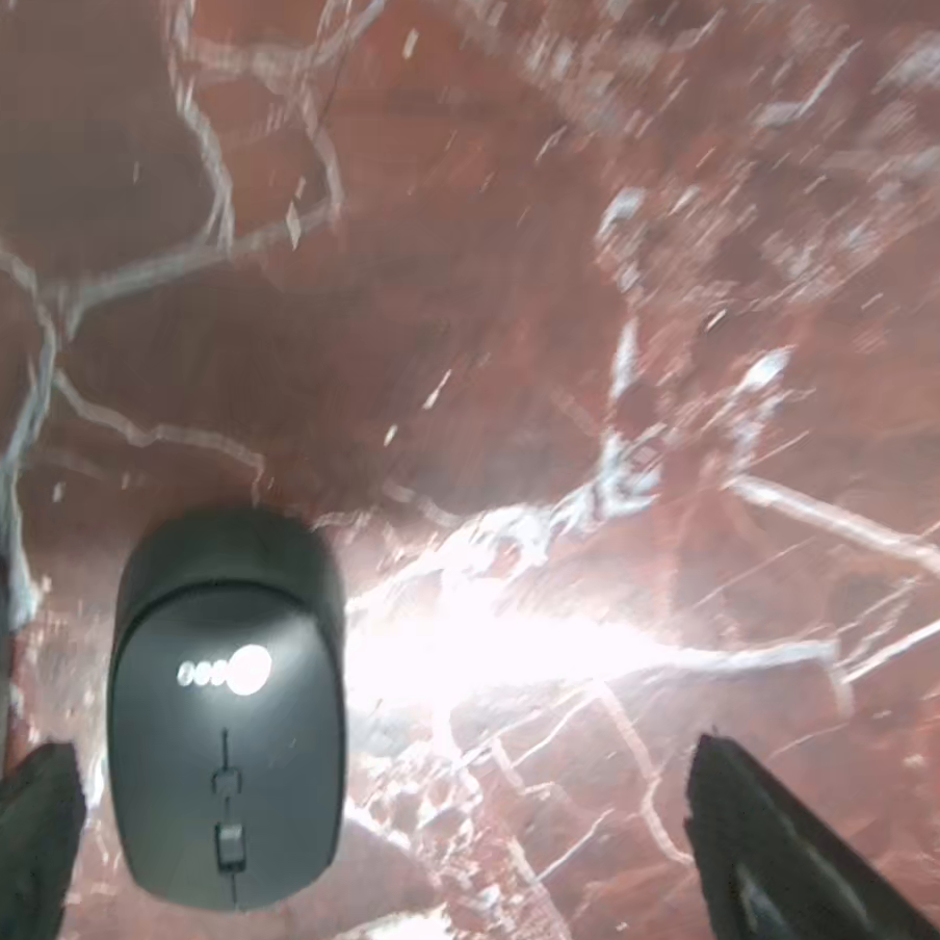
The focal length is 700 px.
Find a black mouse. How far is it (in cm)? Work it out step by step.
Position in the image: (228, 722)
Edges: (107, 709), (344, 709)
Size in the image = 344 − 107 = 237 px
Real size ≈ 5.7 cm
Distance from the camera = focal length × real size ÷ size in the image = 700 × 5.7 ÷ 237 = 16.8 cm
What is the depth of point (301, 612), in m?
0.169
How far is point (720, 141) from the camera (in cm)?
20.9
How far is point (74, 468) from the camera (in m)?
0.189
